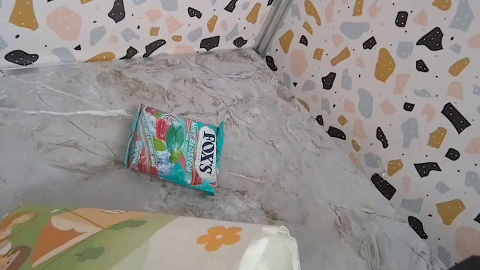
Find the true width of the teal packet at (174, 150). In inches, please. 5.6
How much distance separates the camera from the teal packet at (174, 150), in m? 0.505
